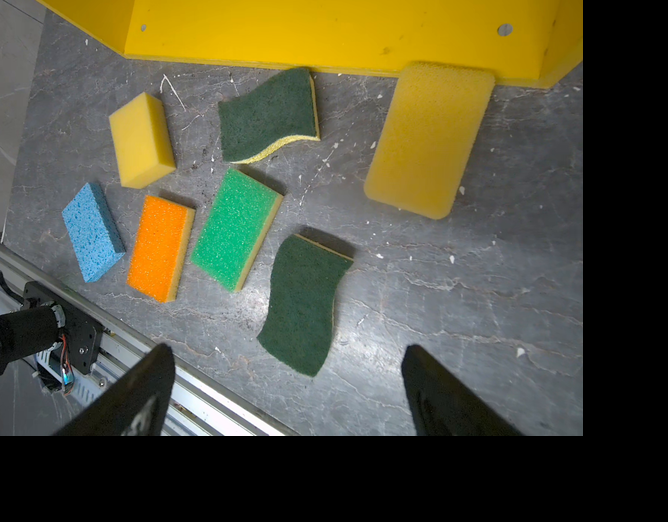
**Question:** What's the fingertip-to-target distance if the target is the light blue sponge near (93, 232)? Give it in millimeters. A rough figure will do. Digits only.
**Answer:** 399

